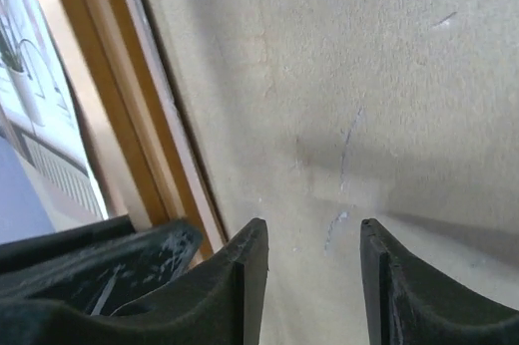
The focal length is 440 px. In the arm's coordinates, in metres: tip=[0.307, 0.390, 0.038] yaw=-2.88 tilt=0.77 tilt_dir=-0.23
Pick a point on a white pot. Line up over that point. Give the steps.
White pot: pixel (20, 81)
Going straight down, the gripper lands at: (348, 202)
Offset right in the picture ~ -0.306 m
Offset up in the picture ~ -0.017 m (as if seen from straight overhead; perspective puts the point's pixel above the landing spot)
Picture right, in the arm's axes = (cos(yaw), sin(yaw)) = (cos(-2.88), sin(-2.88)) = (-0.966, -0.259)
Picture up, in the arm's axes = (-sin(yaw), cos(yaw)) = (0.259, -0.966)
Move = offset right * picture right + offset up * picture up = -0.306 * (-0.966, -0.259) + (-0.017) * (0.259, -0.966) = (0.291, 0.096) m
New position = tip + move = (0.307, 0.390) + (0.291, 0.096) = (0.598, 0.486) m
Length of the move = sqrt(0.291**2 + 0.096**2) = 0.306 m
Lined up to begin with (within 0.02 m)? 0.306 >= 0.02, so no
